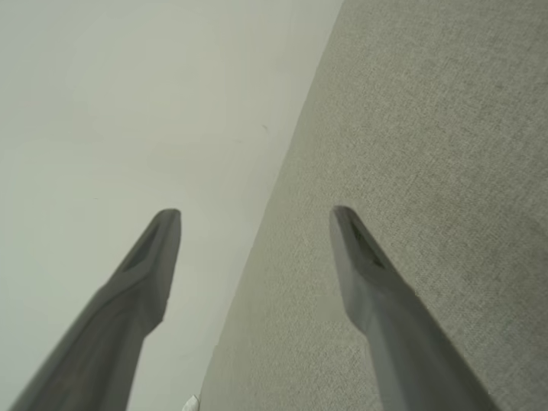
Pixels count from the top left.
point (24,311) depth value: 30 inches.
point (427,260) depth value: 7 inches.
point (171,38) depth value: 21 inches.
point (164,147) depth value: 24 inches.
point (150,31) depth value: 20 inches.
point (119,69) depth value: 21 inches.
